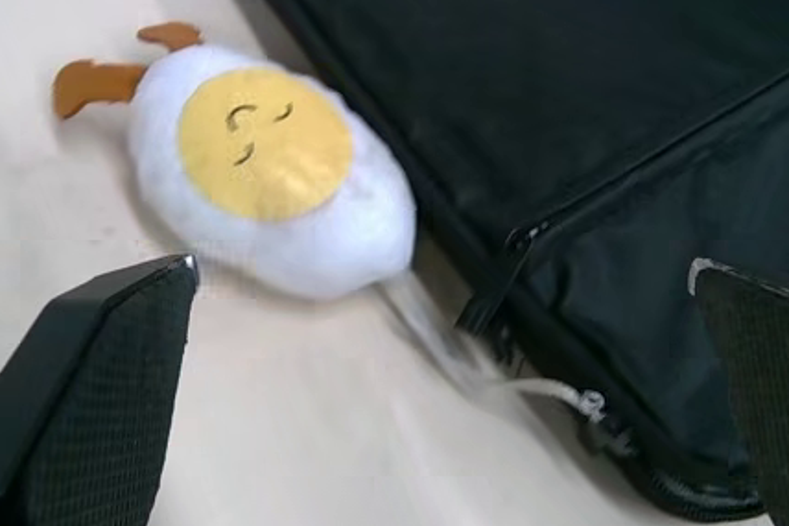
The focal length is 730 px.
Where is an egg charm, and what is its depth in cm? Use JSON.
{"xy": [260, 168], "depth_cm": 19.9}
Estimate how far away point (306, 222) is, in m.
0.201
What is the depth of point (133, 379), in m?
0.079
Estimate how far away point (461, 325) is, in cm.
20.4
